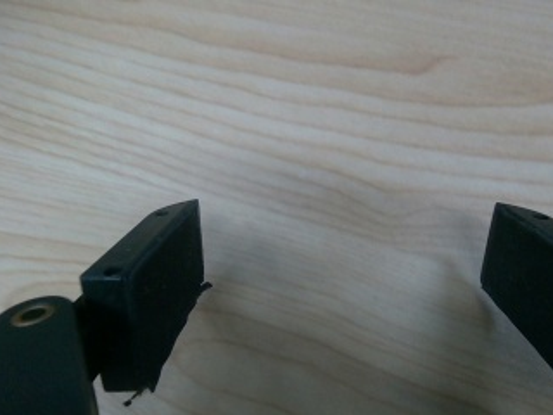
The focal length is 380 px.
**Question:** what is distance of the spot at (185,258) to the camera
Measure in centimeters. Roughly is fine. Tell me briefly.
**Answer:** Looks like 9 cm.

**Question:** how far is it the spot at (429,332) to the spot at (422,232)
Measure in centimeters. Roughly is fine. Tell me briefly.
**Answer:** About 3 cm.

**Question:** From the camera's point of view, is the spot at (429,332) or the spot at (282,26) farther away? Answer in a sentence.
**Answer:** The farther one is the spot at (282,26).

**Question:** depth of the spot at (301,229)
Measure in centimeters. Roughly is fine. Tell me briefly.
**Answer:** 12 cm or so.

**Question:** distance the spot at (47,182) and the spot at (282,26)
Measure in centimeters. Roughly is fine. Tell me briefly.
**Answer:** Roughly 11 cm.

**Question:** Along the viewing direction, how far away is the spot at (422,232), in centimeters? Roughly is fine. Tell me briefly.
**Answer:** Approximately 11 cm.

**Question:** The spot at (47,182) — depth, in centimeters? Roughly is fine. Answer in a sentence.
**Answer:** The depth is 13 cm.

